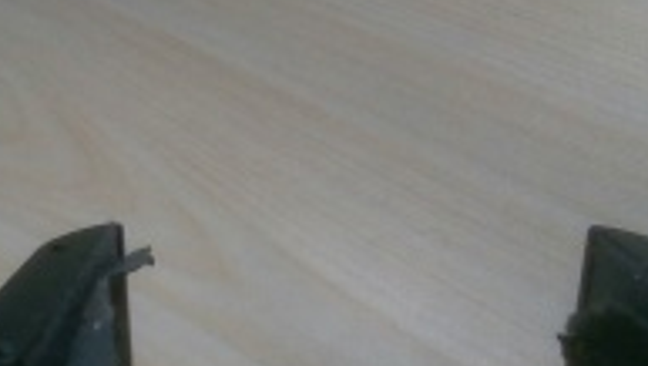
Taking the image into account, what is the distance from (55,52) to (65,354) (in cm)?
15.2

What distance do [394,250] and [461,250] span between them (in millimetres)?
13

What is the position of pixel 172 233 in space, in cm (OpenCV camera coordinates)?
(-3.4, 1.1, 16.3)

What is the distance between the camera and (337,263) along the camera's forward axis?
151 mm

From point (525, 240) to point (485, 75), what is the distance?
45mm

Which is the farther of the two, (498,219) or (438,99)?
(438,99)

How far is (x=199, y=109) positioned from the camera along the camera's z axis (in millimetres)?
183

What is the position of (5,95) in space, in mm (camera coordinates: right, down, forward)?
(-89, -24, 200)

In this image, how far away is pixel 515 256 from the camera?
0.145 m

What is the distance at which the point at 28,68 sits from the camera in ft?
0.672

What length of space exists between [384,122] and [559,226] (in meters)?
0.046

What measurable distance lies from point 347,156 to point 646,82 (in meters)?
0.067

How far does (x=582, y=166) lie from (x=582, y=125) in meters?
0.011

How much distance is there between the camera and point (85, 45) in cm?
20.6

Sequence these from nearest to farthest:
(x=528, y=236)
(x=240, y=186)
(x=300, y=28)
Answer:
(x=528, y=236)
(x=240, y=186)
(x=300, y=28)

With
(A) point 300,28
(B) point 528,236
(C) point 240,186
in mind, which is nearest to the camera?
(B) point 528,236

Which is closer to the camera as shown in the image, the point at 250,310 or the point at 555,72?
the point at 250,310

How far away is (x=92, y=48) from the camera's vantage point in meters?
0.204

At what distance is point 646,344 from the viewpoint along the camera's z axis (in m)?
0.081

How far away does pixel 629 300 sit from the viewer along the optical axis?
0.281 feet

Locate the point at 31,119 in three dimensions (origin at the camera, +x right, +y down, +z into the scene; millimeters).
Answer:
(-78, -17, 192)

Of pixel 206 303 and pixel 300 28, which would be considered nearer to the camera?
pixel 206 303

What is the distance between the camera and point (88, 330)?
8.2 centimetres
